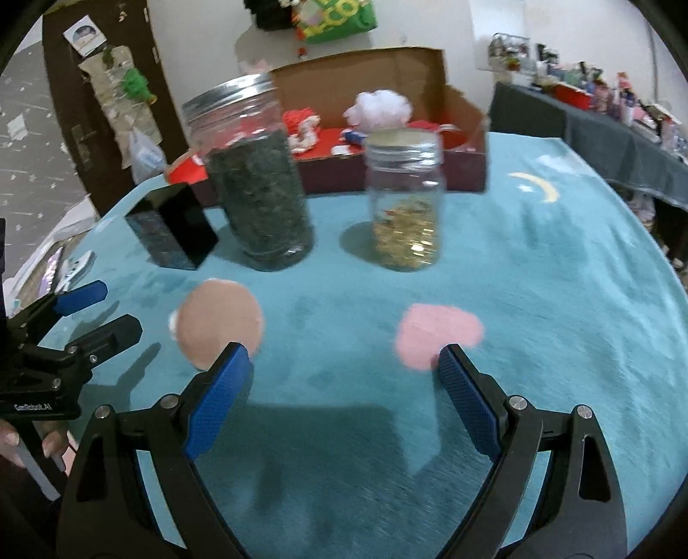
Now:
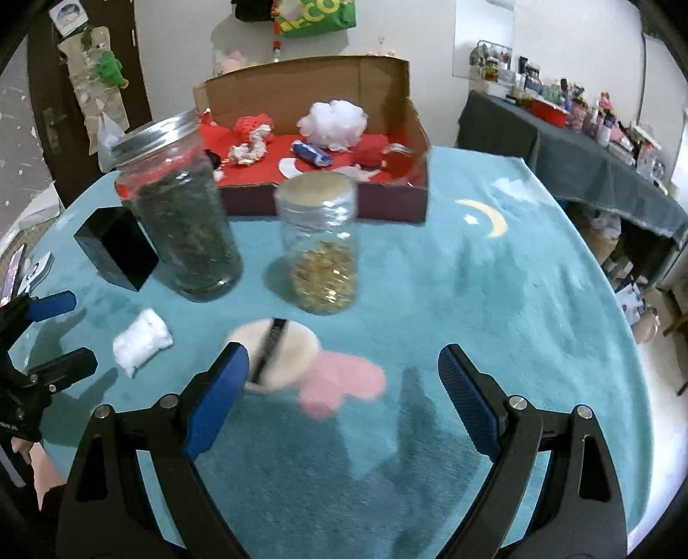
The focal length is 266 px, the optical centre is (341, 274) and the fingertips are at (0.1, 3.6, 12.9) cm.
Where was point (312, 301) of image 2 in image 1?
[396, 257]
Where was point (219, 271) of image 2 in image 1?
[295, 235]
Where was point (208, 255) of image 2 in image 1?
[285, 216]
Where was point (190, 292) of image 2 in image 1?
[260, 260]
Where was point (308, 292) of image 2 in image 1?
[391, 249]
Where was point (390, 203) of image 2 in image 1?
[453, 172]
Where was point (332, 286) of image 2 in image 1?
[416, 240]
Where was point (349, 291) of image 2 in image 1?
[433, 245]
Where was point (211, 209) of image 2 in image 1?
[289, 168]
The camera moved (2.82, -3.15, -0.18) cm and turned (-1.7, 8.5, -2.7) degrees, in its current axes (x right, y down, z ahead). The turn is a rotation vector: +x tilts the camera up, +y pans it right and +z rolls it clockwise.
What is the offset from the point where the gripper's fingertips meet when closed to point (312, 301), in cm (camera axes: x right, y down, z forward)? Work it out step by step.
In image 1: (396, 257)
Lens distortion: small
Corrected for the turn = (396, 257) rotated by (1.7, -8.5, 2.7) degrees = (357, 251)
Shift in y = 251 - 301 = -50 px
Pixels from centre = 251 - 274 = -23 px
Depth = (focal length * move down - pixels from centre * move ahead) / shift = (266 * (-3.15) - (-23) * (-0.18)) / (-50) = (-837.9 - 4.14) / (-50) = -842.04 / (-50) = 16.8 cm
Right of the camera = (x - centre x) * depth / focal length = (312 - 341) * 16.8 / 266 = -1.8 cm
Down from the camera = (y - centre y) * depth / focal length = (301 - 274) * 16.8 / 266 = 1.7 cm
From the fingertips = (right, down, depth) - fingertips = (-1.8, 1.7, 16.8) - (0.1, 3.6, 12.9) = (-1.9, -1.9, 3.9) cm
Between the fingers? no
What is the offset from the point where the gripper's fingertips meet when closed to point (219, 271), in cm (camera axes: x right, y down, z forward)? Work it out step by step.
In image 1: (295, 235)
Lens distortion: small
Corrected for the turn = (295, 235) rotated by (1.7, -8.5, 2.7) degrees = (255, 222)
Shift in y = 222 - 271 = -49 px
Pixels from centre = 222 - 274 = -52 px
Depth = (focal length * move down - pixels from centre * move ahead) / shift = (266 * (-3.15) - (-52) * (-0.18)) / (-49) = (-837.9 - 9.36) / (-49) = -847.26 / (-49) = 17.3 cm
Right of the camera ≈ -8.6 cm
Down from the camera ≈ -0.2 cm
From the fingertips = (right, down, depth) - fingertips = (-8.6, -0.2, 17.3) - (0.1, 3.6, 12.9) = (-8.7, -3.8, 4.4) cm
Between the fingers? no
